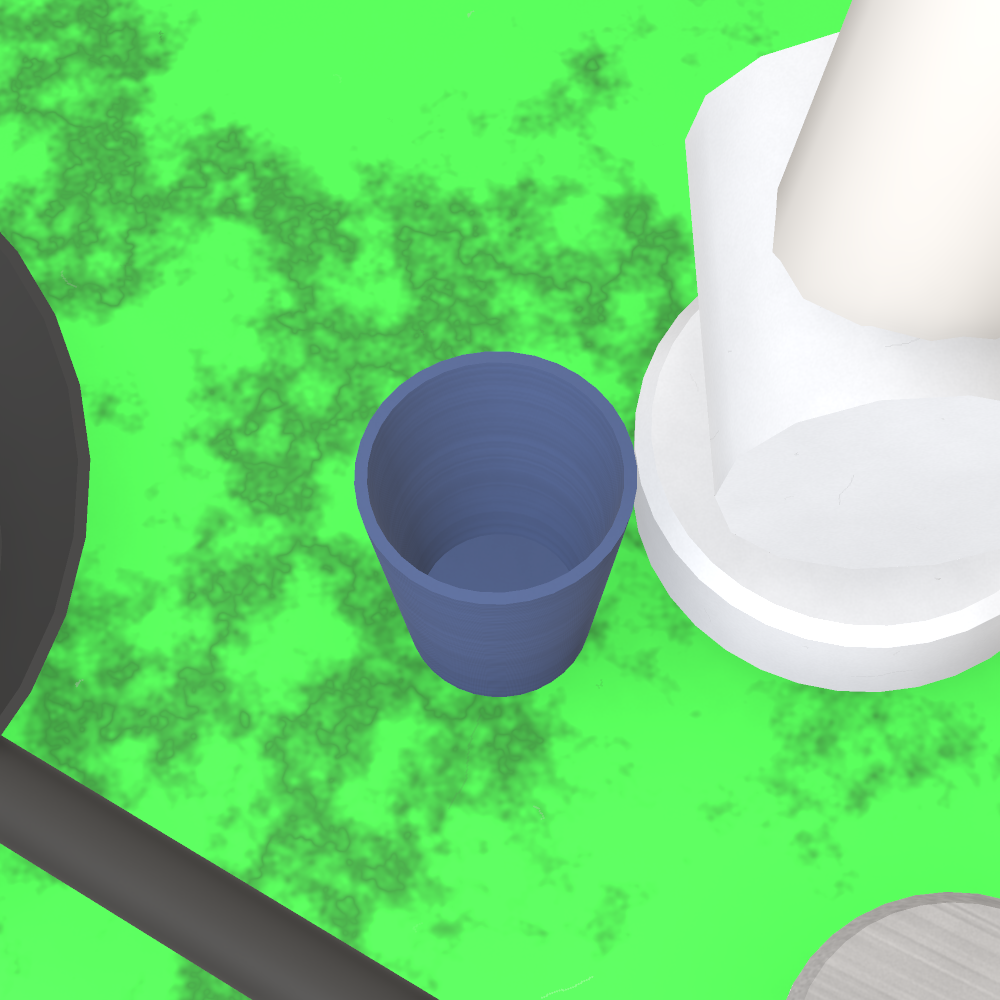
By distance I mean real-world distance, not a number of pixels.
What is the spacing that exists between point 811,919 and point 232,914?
148 millimetres

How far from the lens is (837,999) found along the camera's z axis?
810 mm

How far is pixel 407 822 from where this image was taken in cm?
86.8

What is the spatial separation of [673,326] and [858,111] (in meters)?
0.175

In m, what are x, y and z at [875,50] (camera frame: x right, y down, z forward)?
(0.075, -0.089, 0.707)

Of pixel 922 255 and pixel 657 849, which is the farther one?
pixel 657 849

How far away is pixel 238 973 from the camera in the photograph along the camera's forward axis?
31.23 inches

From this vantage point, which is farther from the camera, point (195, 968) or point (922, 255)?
point (195, 968)

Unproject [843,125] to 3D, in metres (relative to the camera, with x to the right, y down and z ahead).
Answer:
(0.071, -0.077, 0.732)

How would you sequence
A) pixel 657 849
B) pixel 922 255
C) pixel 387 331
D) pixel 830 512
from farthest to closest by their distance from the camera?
1. pixel 387 331
2. pixel 657 849
3. pixel 830 512
4. pixel 922 255

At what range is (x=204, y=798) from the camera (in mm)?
871

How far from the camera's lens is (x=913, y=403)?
762 millimetres

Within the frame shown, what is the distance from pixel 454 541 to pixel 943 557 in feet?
0.429

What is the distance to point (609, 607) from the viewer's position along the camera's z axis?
0.893m

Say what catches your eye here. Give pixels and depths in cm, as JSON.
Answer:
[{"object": "cup", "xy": [496, 514], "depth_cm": 89.0}]

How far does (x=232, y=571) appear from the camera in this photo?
89.8cm

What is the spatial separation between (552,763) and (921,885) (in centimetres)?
9.5

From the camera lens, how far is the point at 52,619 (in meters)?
0.844
